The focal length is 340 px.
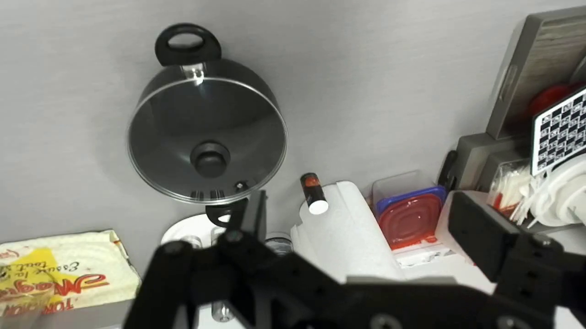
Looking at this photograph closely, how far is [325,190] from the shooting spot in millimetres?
782

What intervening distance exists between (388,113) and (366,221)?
0.228 metres

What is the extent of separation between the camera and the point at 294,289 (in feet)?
0.277

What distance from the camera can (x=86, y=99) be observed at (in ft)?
1.832

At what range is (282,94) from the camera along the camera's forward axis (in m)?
0.617

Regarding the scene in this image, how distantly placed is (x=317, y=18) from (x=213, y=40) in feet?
0.587

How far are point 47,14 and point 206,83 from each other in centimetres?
22.9

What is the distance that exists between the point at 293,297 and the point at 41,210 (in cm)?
81.1

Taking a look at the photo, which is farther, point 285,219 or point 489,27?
point 285,219

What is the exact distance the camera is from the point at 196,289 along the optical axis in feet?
0.354

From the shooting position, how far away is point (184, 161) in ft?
2.102

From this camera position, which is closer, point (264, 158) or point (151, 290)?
point (151, 290)

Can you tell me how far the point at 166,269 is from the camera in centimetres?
9.7

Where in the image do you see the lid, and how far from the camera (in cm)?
(201,114), 59.6 cm

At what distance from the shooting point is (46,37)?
0.488m

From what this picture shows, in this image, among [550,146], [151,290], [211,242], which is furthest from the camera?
[211,242]

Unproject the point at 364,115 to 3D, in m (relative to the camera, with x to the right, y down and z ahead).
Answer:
(0.140, -0.103, 0.678)

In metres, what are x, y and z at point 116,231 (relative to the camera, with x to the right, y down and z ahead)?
(-0.413, 0.151, 0.776)
